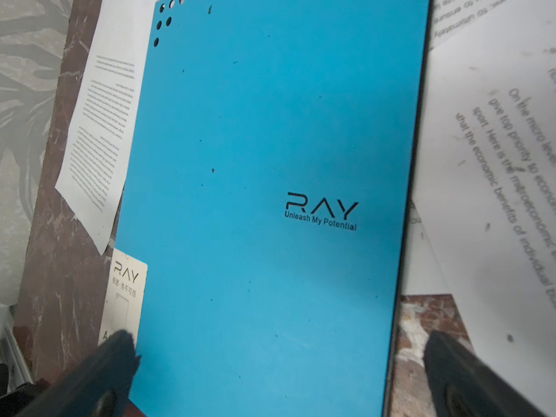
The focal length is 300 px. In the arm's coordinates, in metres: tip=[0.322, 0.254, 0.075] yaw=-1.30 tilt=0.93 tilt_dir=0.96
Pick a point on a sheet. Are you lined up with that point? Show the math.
Sheet: pixel (93, 170)
Going straight down, the gripper lands at: (354, 310)
Error right in the picture ~ -0.334 m
Error up in the picture ~ 0.109 m
Picture right, in the arm's axes = (cos(yaw), sin(yaw)) = (cos(-1.30), sin(-1.30)) = (0.267, -0.964)
Picture up, in the arm's axes = (-sin(yaw), cos(yaw)) = (0.964, 0.267)
Move = error right * picture right + error up * picture up = -0.334 * (0.267, -0.964) + 0.109 * (0.964, 0.267) = (0.016, 0.351) m
New position = tip + move = (0.322, 0.254) + (0.016, 0.351) = (0.338, 0.605) m
Distance to move = sqrt(0.016**2 + 0.351**2) = 0.351 m
Lined up (within 0.02 m)? 0.351 >= 0.02, so no
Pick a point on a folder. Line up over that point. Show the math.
Folder: pixel (262, 218)
Going straight down, the gripper lands at: (354, 310)
Error right in the picture ~ -0.052 m
Error up in the picture ~ 0.042 m
Picture right, in the arm's axes = (cos(yaw), sin(yaw)) = (cos(-1.30), sin(-1.30)) = (0.267, -0.964)
Picture up, in the arm's axes = (-sin(yaw), cos(yaw)) = (0.964, 0.267)
Move = error right * picture right + error up * picture up = -0.052 * (0.267, -0.964) + 0.042 * (0.964, 0.267) = (0.027, 0.061) m
New position = tip + move = (0.322, 0.254) + (0.027, 0.061) = (0.349, 0.315) m
Distance to move = sqrt(0.027**2 + 0.061**2) = 0.067 m
Lined up before the move (within 0.02 m)? 0.067 >= 0.02, so no
